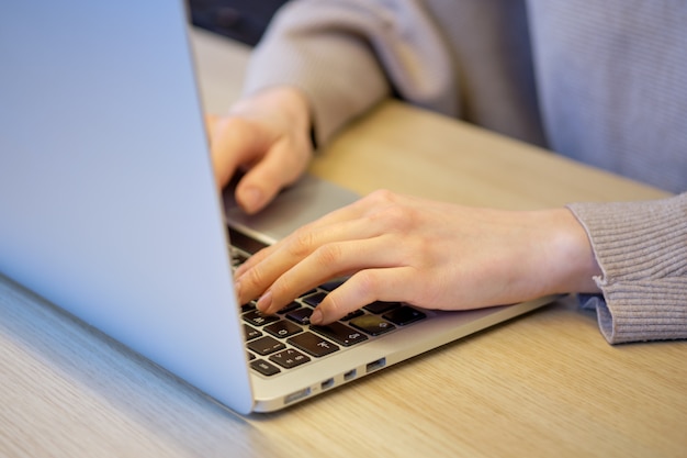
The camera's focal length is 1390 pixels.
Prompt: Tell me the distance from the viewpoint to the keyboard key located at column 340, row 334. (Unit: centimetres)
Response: Around 66.3 centimetres.

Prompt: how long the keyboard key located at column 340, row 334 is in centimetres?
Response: Around 2.7 centimetres.

